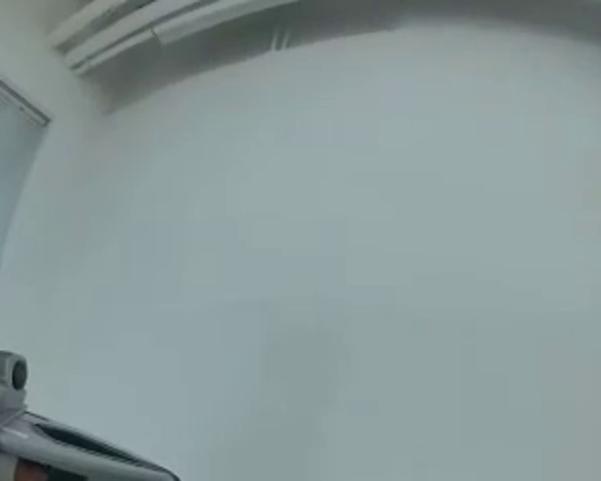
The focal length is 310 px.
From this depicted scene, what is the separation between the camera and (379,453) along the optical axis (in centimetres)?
61.2

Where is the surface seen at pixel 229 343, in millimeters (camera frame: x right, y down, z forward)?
(-219, 299, 875)

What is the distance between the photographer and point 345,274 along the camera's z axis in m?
0.87

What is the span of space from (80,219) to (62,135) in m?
0.52

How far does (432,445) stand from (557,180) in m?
0.87

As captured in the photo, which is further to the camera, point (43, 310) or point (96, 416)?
point (43, 310)

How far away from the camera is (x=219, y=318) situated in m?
0.93

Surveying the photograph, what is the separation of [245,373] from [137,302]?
0.54 m

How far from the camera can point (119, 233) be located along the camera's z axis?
1.27 metres

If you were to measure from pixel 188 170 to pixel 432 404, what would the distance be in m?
1.24

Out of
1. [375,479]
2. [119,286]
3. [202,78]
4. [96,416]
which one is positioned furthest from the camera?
[202,78]

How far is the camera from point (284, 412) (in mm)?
731

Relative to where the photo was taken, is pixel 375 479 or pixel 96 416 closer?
pixel 375 479

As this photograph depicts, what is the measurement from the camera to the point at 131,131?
5.325ft

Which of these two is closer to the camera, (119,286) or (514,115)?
(514,115)

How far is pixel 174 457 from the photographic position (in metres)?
0.75

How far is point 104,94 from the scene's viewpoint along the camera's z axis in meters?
1.82

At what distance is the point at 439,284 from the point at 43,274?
172.8cm

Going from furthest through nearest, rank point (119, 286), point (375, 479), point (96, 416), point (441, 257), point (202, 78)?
point (202, 78)
point (119, 286)
point (96, 416)
point (441, 257)
point (375, 479)

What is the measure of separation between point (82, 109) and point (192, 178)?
108.7 centimetres

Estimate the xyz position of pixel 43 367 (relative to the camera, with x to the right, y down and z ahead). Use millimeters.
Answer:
(-1201, 489, 1103)

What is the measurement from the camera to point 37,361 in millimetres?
1131

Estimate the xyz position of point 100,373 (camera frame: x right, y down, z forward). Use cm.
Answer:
(-77.7, 45.6, 98.1)
